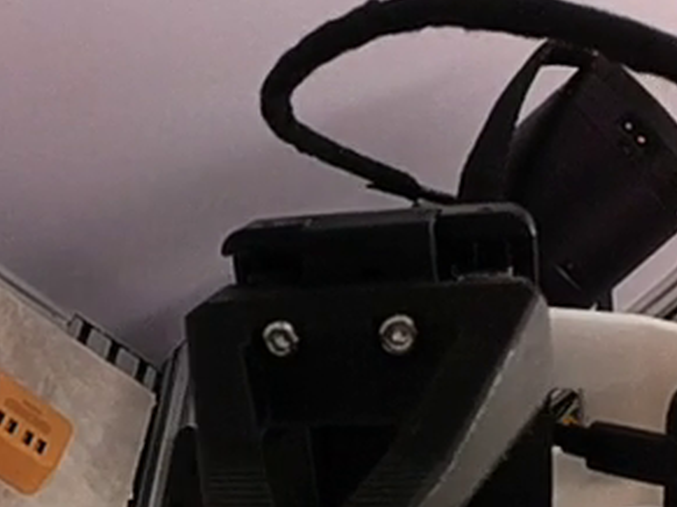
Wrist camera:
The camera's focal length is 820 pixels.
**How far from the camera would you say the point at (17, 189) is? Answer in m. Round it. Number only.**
0.64

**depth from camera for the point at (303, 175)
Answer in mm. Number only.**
656

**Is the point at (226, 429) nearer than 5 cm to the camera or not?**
No

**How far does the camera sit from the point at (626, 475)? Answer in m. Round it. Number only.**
0.16

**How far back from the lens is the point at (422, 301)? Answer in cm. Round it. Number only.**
14

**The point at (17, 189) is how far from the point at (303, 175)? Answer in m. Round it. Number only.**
0.23

